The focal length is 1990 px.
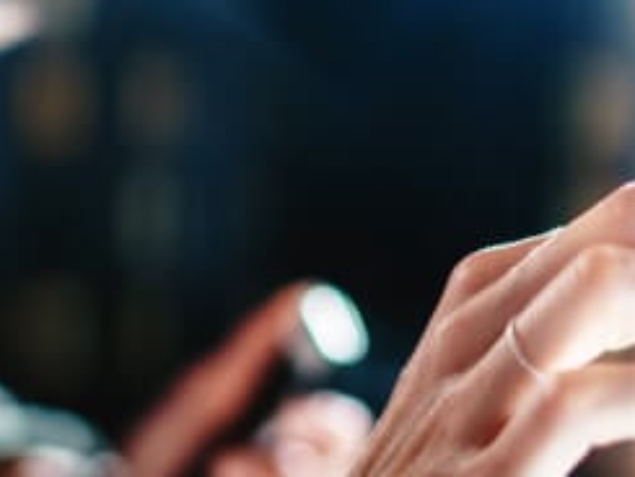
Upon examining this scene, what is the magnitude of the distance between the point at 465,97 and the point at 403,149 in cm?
18

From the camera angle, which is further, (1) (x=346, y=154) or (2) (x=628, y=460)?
(1) (x=346, y=154)

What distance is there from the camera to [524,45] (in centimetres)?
461

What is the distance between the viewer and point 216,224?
4.97 meters

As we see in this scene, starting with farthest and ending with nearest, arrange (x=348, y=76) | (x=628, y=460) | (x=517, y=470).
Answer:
(x=348, y=76), (x=628, y=460), (x=517, y=470)

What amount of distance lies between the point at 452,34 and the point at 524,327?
13.1 ft

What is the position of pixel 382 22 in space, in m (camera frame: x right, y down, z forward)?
(0.15, -0.49, 4.53)

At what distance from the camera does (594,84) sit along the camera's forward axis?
4.71 m

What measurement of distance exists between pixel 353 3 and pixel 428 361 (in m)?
4.00

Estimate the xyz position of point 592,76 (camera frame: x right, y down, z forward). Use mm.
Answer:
(639, -380, 4707)

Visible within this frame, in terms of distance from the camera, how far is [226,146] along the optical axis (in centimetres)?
496

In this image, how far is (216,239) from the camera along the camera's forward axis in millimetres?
4972

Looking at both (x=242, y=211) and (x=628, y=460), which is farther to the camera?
(x=242, y=211)

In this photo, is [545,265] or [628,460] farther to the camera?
[628,460]

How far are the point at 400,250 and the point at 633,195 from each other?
4.05 m

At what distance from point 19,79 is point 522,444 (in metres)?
4.66

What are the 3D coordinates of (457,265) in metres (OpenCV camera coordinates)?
(0.04, 0.01, 0.65)

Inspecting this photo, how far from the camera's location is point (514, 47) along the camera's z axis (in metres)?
4.60

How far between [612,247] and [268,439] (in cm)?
45

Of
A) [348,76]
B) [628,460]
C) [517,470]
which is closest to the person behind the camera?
[517,470]

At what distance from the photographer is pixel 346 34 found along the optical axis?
4.65 m

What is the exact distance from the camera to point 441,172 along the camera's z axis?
4.55 m

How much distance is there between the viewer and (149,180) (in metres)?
5.04
